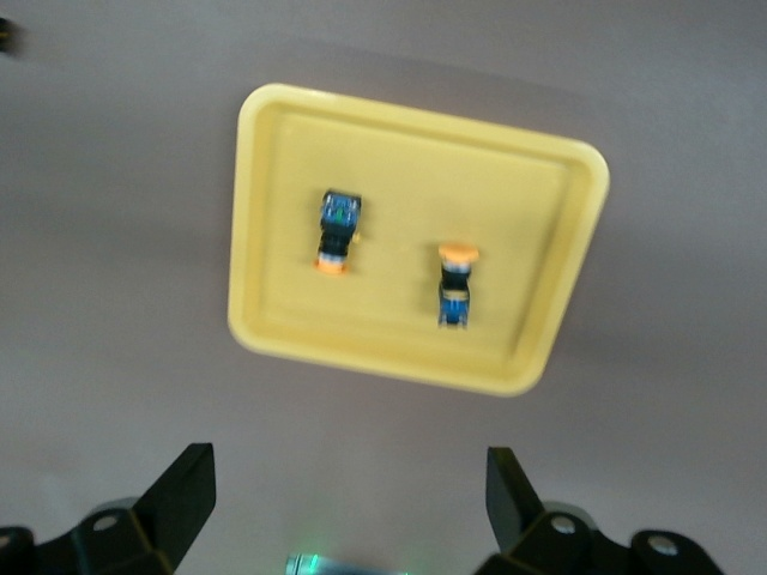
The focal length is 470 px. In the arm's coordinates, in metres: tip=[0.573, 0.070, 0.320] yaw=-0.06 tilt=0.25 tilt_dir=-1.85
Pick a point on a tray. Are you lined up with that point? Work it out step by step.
Tray: pixel (253, 216)
Where the gripper would land: (389, 237)
Error right in the image ≈ -0.133 m
Error up in the image ≈ 0.023 m
Image right, in the arm's axes = (cos(yaw), sin(yaw)) = (cos(-0.06), sin(-0.06)) = (0.998, -0.060)
Image up, in the arm's axes = (-sin(yaw), cos(yaw)) = (0.060, 0.998)
Move = error right × image right + error up × image up = -0.133 × (0.998, -0.060) + 0.023 × (0.060, 0.998) = (-0.131, 0.031) m
Goal = tip + move = (0.573, 0.070) + (-0.131, 0.031) = (0.442, 0.101) m
Distance to move = √((-0.131)² + 0.031²) = 0.135 m
Lined up (within 0.02 m)? 0.135 ≥ 0.02, so no
